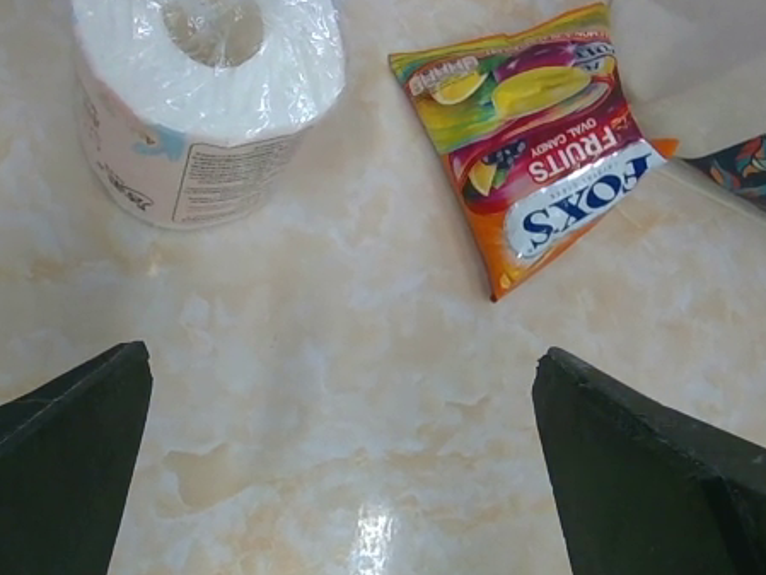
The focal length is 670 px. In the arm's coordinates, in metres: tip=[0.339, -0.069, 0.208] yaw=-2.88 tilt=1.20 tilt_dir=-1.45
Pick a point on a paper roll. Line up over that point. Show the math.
Paper roll: pixel (208, 38)
Spot straight below the gripper: (205, 429)
Error right in the picture ≈ -0.025 m
Error up in the picture ≈ 0.133 m
Picture right, in the arm's axes = (cos(yaw), sin(yaw)) = (cos(-2.88), sin(-2.88)) = (-0.966, -0.259)
Picture up, in the arm's axes = (-sin(yaw), cos(yaw)) = (0.259, -0.966)
Move = error right × picture right + error up × picture up = -0.025 × (-0.966, -0.259) + 0.133 × (0.259, -0.966) = (0.059, -0.122) m
Target = tip + move = (0.339, -0.069) + (0.059, -0.122) = (0.398, -0.191) m
Length of the move = √(0.059² + (-0.122)²) = 0.136 m
Already lined up (within 0.02 m)? 0.136 ≥ 0.02, so no
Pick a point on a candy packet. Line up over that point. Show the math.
Candy packet: pixel (526, 120)
Spot straight below the gripper: (205, 429)
Error right in the picture ≈ 0.154 m
Error up in the picture ≈ 0.165 m
Picture right, in the arm's axes = (cos(yaw), sin(yaw)) = (cos(-2.88), sin(-2.88)) = (-0.966, -0.259)
Picture up, in the arm's axes = (-sin(yaw), cos(yaw)) = (0.259, -0.966)
Move = error right × picture right + error up × picture up = 0.154 × (-0.966, -0.259) + 0.165 × (0.259, -0.966) = (-0.106, -0.199) m
Target = tip + move = (0.339, -0.069) + (-0.106, -0.199) = (0.233, -0.268) m
Length of the move = √((-0.106)² + (-0.199)²) = 0.225 m
Already lined up (within 0.02 m)? 0.225 ≥ 0.02, so no
